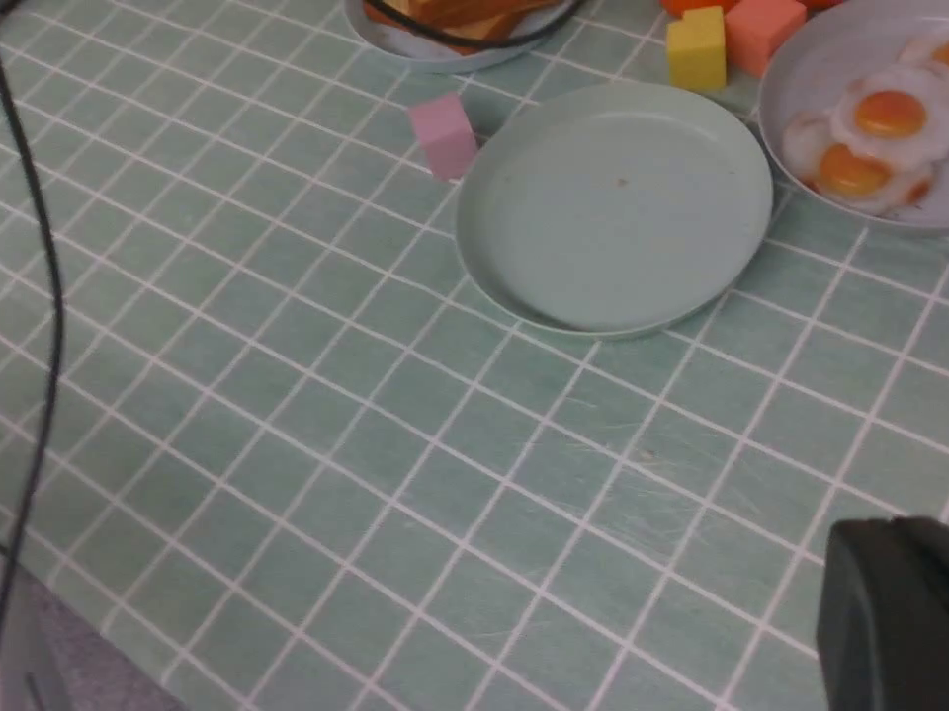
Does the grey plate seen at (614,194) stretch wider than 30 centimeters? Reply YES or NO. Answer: NO
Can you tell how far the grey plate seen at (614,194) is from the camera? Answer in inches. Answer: It's about 22.2 inches away.
